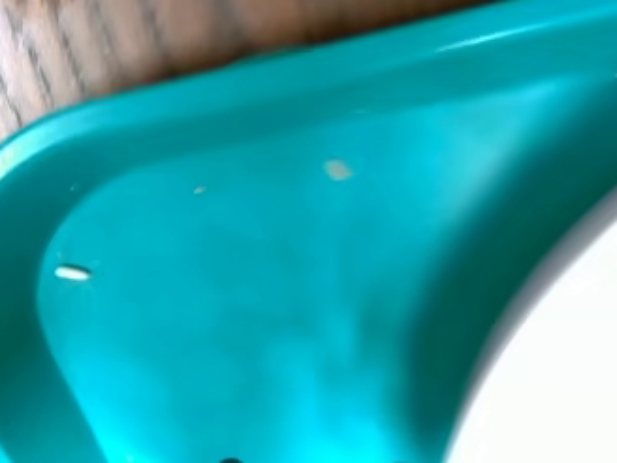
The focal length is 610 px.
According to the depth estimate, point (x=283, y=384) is 13.2 centimetres from the camera.
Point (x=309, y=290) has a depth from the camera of 12.1 centimetres.
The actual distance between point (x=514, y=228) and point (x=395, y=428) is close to 5.4 centimetres.
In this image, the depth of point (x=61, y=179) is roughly 10.4 centimetres.
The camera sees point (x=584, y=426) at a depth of 13.2 centimetres.
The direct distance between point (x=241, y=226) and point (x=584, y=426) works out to 8.7 centimetres.
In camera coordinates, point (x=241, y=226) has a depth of 11.5 centimetres.
